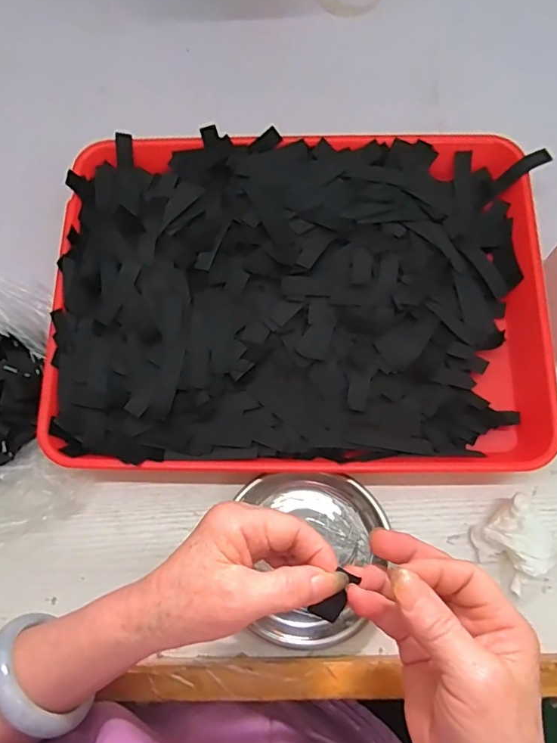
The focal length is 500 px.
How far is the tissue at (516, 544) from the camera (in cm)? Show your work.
Opposite edges: (491, 508), (546, 575)
True size ≈ 6.5 cm
Size in the image = √((546 − 491)² + (575 − 508)²) = 87 px
Depth = focal length × true size ÷ size in the image = 500 × 6.5 ÷ 87 = 37.4 cm
